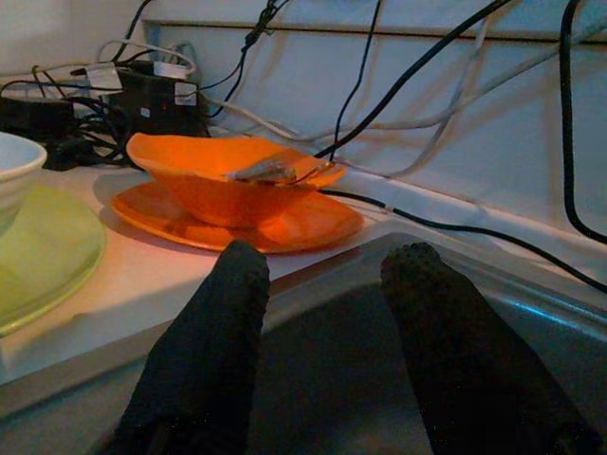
Given the surface at (59,156) and the surface at (526,253), the farther one from the lens is the surface at (59,156).
Between the surface at (469,343) and the surface at (107,386), the one that lies farther from the camera is the surface at (107,386).
Looking through the camera, the surface at (577,423) is about 6 cm away.
The distance separating the surface at (70,168) and the surface at (469,343) is roughly 51 cm.
The depth of the surface at (517,135) is 36 cm.
The surface at (70,168) is at a depth of 46 cm.
distance from the surface at (107,386) to the surface at (59,156) is roughly 37 cm
